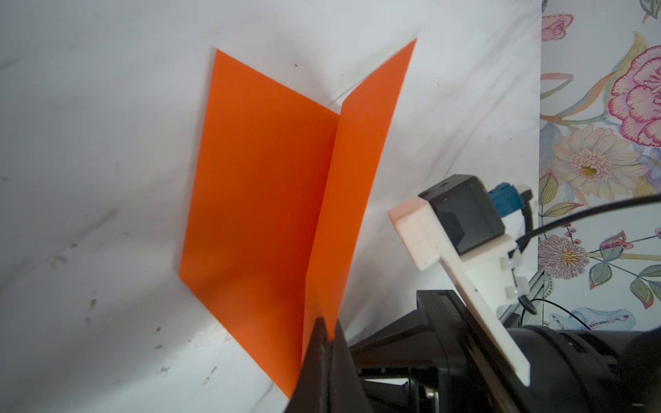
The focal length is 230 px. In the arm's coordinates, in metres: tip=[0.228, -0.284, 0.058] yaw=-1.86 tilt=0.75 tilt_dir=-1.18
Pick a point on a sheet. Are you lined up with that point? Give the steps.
Sheet: at (257, 200)
Spot straight below the gripper: (275, 295)
Gap right in the picture ~ -0.011 m
Gap up in the picture ~ 0.051 m
Picture right, in the arm's axes = (cos(yaw), sin(yaw)) = (cos(-1.86), sin(-1.86)) = (-0.285, -0.958)
Picture up, in the arm's axes = (-sin(yaw), cos(yaw)) = (0.958, -0.285)
Move = gap right * picture right + gap up * picture up = -0.011 * (-0.285, -0.958) + 0.051 * (0.958, -0.285) = (0.052, -0.004) m
Target = tip + move = (0.228, -0.284) + (0.052, -0.004) = (0.280, -0.288) m
Length of the move = sqrt(0.052**2 + (-0.004)**2) = 0.052 m
Lined up (within 0.02 m)? 0.052 >= 0.02, so no
